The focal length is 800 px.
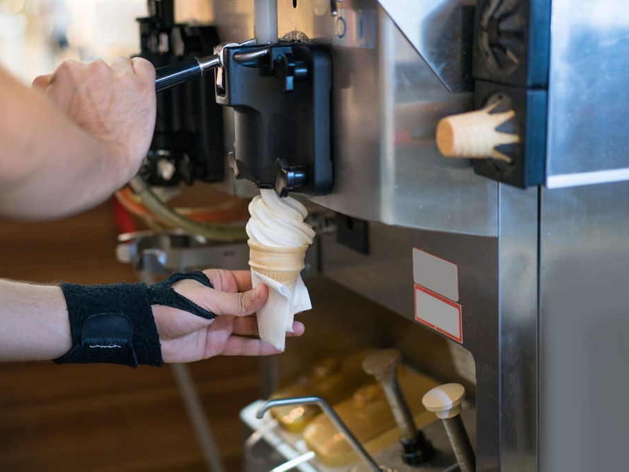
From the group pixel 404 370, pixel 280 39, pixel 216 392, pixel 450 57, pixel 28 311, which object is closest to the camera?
pixel 450 57

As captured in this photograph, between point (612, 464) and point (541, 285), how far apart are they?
19 cm

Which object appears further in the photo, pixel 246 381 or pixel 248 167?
pixel 246 381

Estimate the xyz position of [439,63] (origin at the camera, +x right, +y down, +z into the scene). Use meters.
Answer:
(0.09, -0.13, 0.60)

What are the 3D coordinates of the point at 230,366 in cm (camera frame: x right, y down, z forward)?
(-26, 41, 251)

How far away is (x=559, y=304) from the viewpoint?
68 cm

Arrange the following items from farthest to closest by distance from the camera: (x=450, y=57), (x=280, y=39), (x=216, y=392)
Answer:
1. (x=216, y=392)
2. (x=280, y=39)
3. (x=450, y=57)

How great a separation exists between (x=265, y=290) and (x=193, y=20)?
386 mm

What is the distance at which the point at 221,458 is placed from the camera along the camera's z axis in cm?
225

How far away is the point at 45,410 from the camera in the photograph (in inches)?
91.3

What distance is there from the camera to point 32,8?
117 inches

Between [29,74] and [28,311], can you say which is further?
[29,74]

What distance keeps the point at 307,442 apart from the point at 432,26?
0.65 meters

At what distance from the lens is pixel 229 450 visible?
2300mm

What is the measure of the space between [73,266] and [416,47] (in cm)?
212

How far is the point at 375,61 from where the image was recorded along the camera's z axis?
0.60m

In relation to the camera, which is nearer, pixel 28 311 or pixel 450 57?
pixel 450 57

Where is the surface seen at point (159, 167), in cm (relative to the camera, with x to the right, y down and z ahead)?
(-20, -9, 104)

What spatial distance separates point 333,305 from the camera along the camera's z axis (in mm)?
1186

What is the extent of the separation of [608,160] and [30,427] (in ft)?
6.77

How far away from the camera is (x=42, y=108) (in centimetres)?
53

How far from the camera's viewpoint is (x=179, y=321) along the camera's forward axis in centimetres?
87

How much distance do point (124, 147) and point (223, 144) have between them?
0.40 metres
